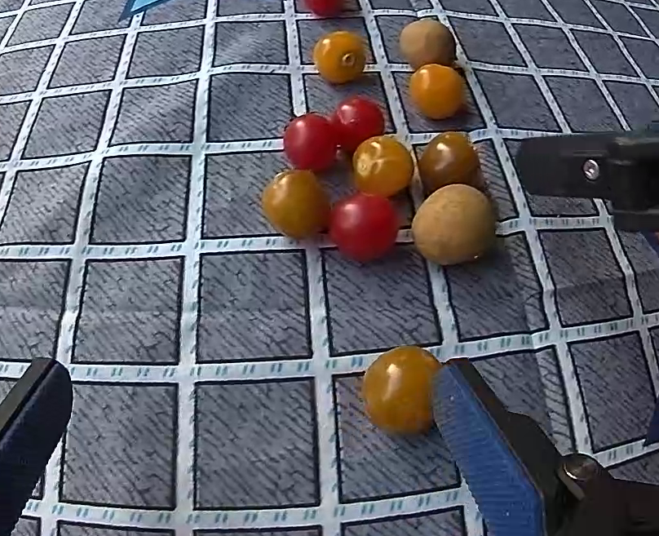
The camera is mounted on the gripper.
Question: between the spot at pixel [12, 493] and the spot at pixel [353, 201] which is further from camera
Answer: the spot at pixel [353, 201]

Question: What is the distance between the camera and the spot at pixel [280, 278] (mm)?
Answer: 157 millimetres

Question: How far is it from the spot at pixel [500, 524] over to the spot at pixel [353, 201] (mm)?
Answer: 102 millimetres

